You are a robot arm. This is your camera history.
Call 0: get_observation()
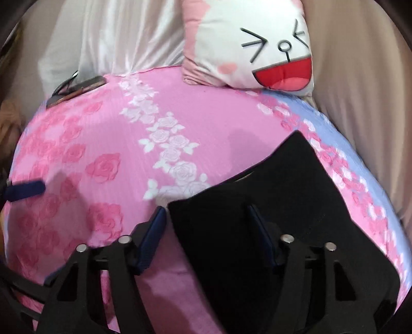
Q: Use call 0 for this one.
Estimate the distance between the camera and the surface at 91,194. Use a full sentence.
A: In camera coordinates, the surface at 91,194 has a depth of 13.3 centimetres.
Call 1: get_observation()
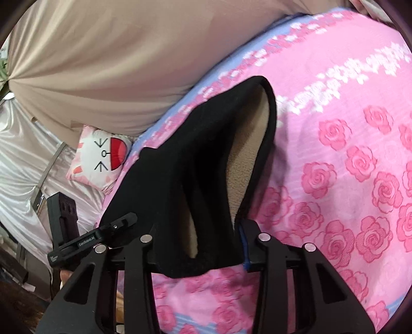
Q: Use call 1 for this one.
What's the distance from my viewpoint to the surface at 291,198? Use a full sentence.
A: In camera coordinates, the surface at 291,198 has a depth of 11.8 centimetres.
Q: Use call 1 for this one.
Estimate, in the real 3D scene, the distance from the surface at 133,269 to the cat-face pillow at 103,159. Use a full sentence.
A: As the crow flies, the surface at 133,269 to the cat-face pillow at 103,159 is 85.0 centimetres.
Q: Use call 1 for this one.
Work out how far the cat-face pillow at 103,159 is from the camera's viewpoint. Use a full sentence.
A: Measured from the camera, the cat-face pillow at 103,159 is 72.8 centimetres away.
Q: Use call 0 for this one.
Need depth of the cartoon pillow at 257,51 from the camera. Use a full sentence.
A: Along the camera's viewing axis, the cartoon pillow at 257,51 is 23.1 centimetres out.
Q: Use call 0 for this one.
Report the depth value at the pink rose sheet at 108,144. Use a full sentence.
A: The z-distance from the camera to the pink rose sheet at 108,144 is 18.1 centimetres.
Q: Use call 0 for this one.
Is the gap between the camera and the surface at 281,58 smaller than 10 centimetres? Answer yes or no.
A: No.
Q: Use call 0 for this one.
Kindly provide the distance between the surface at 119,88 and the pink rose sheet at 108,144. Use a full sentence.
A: Measured in 3D, the distance from the surface at 119,88 to the pink rose sheet at 108,144 is 19.1 centimetres.
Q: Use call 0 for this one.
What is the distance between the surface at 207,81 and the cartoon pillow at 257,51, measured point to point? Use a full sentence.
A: The 3D distance between the surface at 207,81 and the cartoon pillow at 257,51 comes to 12.1 centimetres.
